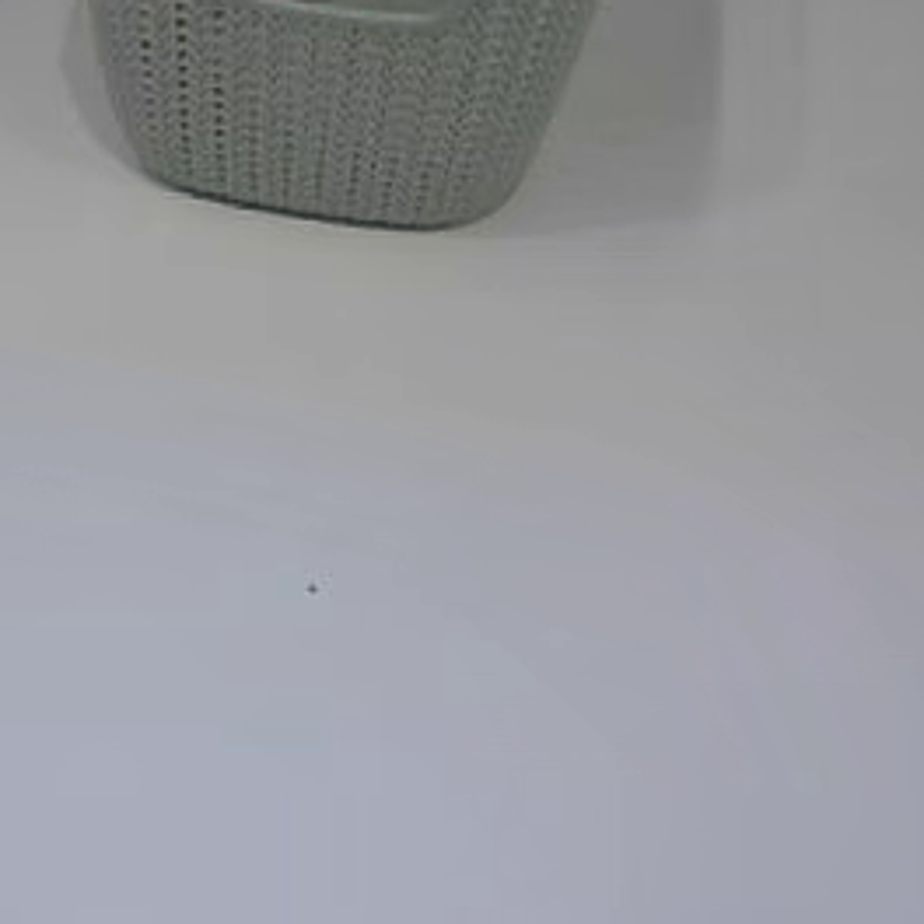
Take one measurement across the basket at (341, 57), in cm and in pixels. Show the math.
True span ≈ 13.5 cm
Edges: (99, 64), (572, 64)
Apparent span = 572 − 99 = 473 px
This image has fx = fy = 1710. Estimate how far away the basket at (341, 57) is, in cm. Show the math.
Distance = focal length × true span ÷ apparent span = 1710 × 13.5 ÷ 473 = 48.8 cm
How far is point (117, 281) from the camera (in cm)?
50.0
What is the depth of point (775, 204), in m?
0.535
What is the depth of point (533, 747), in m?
0.403
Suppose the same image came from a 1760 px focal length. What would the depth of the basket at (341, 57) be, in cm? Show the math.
Distance = focal length × true span ÷ apparent span = 1760 × 13.5 ÷ 473 = 50.2 cm
